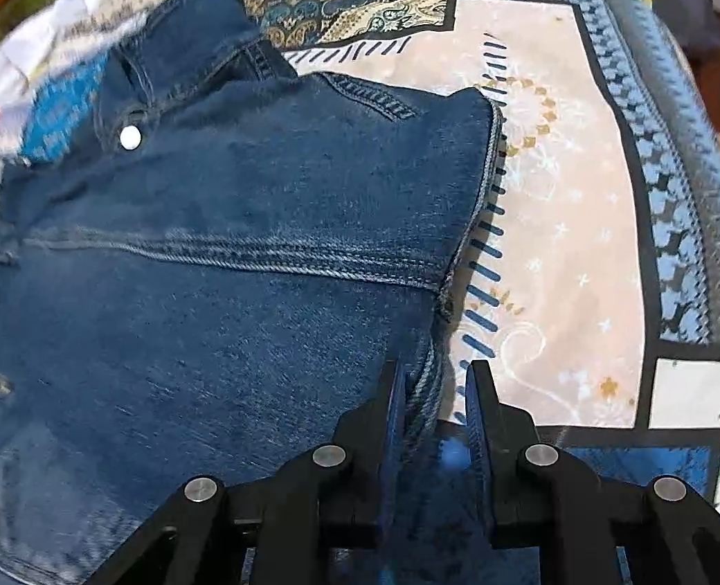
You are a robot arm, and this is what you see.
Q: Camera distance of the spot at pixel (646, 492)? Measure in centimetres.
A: 6.0 cm
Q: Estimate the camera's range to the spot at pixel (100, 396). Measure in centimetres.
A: 15.0 cm
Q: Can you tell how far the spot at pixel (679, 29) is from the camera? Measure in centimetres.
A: 82.0 cm
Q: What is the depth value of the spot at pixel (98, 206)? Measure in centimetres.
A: 22.1 cm
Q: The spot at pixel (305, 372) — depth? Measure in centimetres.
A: 14.1 cm
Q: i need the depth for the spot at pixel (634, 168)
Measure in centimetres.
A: 15.8 cm
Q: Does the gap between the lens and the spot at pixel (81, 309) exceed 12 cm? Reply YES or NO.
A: YES
